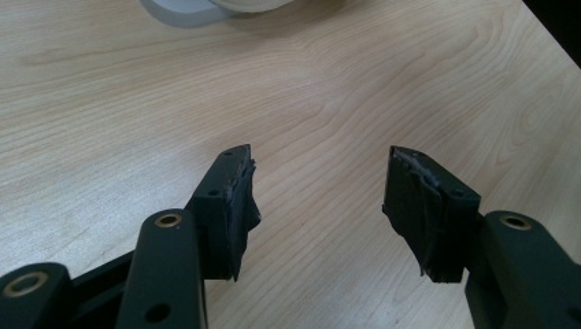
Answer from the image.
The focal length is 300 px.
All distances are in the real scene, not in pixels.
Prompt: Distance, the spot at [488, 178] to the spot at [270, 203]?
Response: 21.4 cm

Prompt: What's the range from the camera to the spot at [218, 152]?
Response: 17.3 cm

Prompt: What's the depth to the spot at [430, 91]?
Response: 28.3 cm

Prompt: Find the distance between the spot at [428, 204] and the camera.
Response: 8.0 cm

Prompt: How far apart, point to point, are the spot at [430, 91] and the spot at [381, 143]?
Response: 9.9 cm

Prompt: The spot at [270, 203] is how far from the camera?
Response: 17.4 cm

